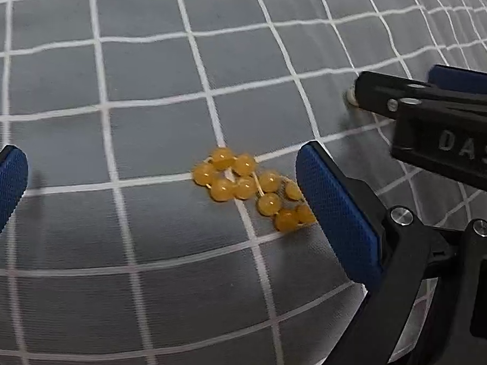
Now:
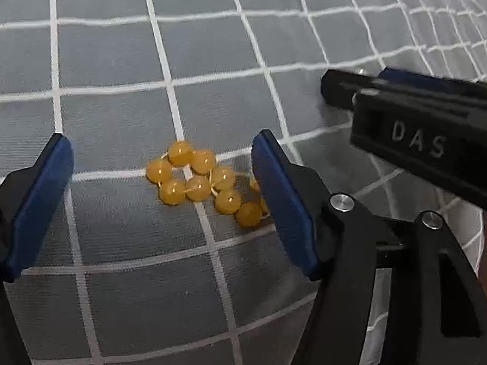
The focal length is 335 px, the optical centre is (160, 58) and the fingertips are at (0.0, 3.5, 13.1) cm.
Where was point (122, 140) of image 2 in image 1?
[169, 147]
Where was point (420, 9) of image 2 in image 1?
[438, 9]
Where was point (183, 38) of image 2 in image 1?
[219, 51]
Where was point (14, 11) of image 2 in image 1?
[57, 31]
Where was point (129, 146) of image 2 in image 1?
[174, 153]
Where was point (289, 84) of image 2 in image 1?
[318, 89]
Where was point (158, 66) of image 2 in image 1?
[198, 78]
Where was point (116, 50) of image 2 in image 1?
[158, 65]
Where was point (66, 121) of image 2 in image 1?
[114, 133]
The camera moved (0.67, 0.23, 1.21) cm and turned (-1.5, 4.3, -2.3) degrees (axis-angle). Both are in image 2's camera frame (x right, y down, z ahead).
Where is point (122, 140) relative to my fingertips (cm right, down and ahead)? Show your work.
Same point in image 1: (169, 147)
Lens distortion: small
Corrected for the turn = (169, 147) rotated by (1.5, -4.3, 2.3) degrees = (140, 138)
Shift in x = 140 - 122 = 18 px
Pixels from centre = 140 - 160 = -20 px
Depth = (focal length * move right - pixels from centre * move ahead) / shift = (335 * 0.67 - (-20) * 1.21) / 18 = (224.45 - (-24.2)) / 18 = 248.65 / 18 = 13.8 cm
Right of the camera = (x - centre x) * depth / focal length = (122 - 160) * 13.8 / 335 = -1.6 cm
Down from the camera = (y - centre y) * depth / focal length = (140 - 58) * 13.8 / 335 = 3.4 cm
Offset = (right, down, depth) - fingertips = (-1.6, 3.4, 13.8) - (0.0, 3.5, 13.1) = (-1.6, -0.1, 0.7) cm
Would the fingertips close on that exact spot? maybe
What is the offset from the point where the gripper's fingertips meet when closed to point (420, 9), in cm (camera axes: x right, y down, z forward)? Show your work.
Same point in image 1: (438, 9)
Lens distortion: too large to triangulate
Estimated depth: about 22.0 cm
Right of the camera: about 22.2 cm
Down from the camera: about -4.2 cm
Offset = (right, down, depth) - fingertips = (22.2, -4.2, 22.0) - (0.0, 3.5, 13.1) = (22.2, -7.7, 8.9) cm
Would the fingertips close on that exact spot? no
